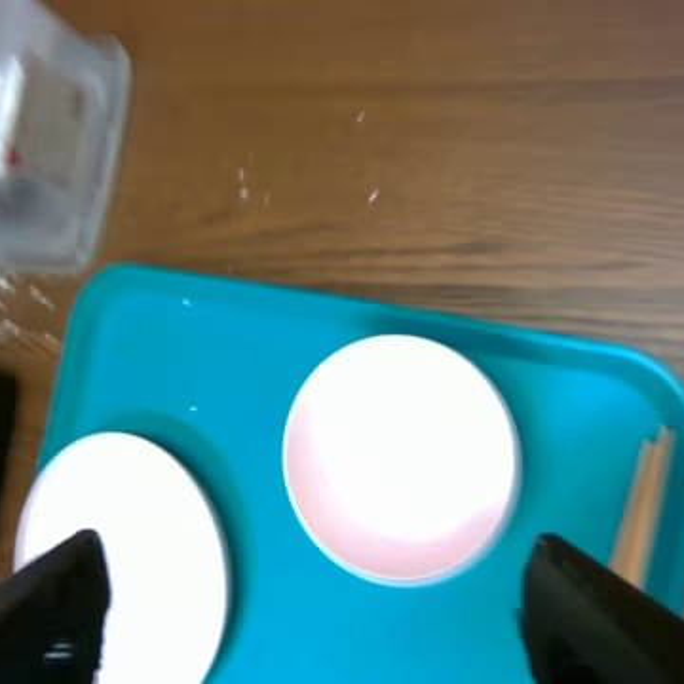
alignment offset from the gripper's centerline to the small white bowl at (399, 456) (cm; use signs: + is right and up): [4.3, -11.7]
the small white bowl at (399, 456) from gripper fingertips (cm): 23.1
